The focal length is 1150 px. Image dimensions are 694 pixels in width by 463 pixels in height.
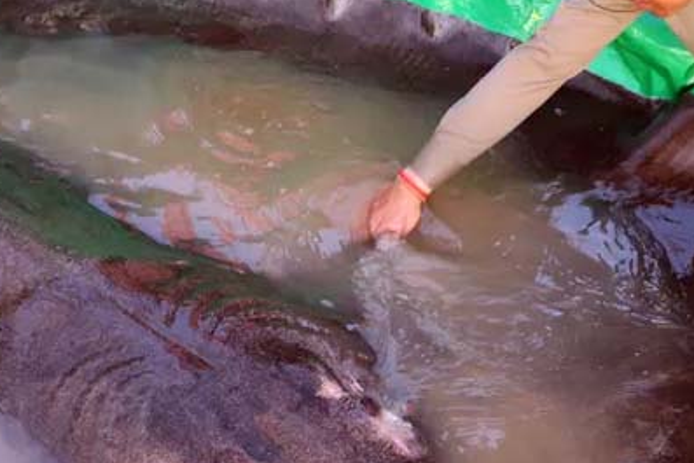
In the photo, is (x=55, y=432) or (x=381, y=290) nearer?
(x=55, y=432)

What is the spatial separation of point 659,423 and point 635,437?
0.09 metres

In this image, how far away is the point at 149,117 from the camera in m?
4.81

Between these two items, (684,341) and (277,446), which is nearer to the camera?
(277,446)

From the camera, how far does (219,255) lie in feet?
13.8

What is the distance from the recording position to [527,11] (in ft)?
16.2

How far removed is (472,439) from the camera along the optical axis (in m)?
3.56

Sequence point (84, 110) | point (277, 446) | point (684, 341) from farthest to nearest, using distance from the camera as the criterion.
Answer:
point (84, 110) > point (684, 341) > point (277, 446)

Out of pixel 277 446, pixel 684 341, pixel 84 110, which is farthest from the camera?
pixel 84 110

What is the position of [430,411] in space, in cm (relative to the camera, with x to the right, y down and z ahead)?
(27, 58, 365)

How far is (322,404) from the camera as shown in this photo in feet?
11.2

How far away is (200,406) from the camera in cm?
337

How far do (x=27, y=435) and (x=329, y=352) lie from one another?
39.1 inches

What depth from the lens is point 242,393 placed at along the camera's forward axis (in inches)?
134

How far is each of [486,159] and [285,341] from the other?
1.41 metres

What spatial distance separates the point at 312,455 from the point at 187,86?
2162 millimetres

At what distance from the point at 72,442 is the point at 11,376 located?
1.13 feet

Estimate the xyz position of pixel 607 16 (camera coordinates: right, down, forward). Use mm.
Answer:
(878, -719, 4062)

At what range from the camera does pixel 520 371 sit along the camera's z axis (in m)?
3.79

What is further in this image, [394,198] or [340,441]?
[394,198]

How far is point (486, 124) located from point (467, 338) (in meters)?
0.80

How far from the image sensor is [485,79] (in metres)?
4.20

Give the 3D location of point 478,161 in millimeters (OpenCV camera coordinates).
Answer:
(513, -268, 4629)
